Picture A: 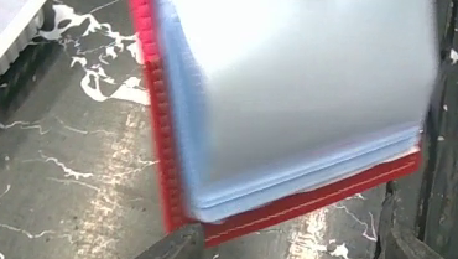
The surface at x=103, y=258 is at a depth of 32.7 cm.
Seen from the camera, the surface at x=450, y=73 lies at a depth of 40.9 cm.
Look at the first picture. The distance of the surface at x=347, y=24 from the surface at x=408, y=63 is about 2.7 cm.
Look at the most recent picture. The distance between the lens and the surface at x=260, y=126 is 14.4 cm.
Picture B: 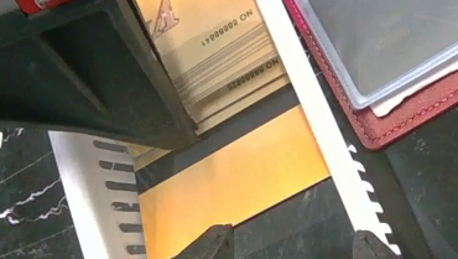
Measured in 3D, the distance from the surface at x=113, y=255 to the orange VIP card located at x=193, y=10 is 10.4 cm.
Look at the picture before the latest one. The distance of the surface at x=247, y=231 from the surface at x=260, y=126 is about 4.1 cm.
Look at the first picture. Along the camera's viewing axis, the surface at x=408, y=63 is 16.4 cm out.
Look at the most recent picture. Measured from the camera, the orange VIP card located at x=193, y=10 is 23.0 cm away.
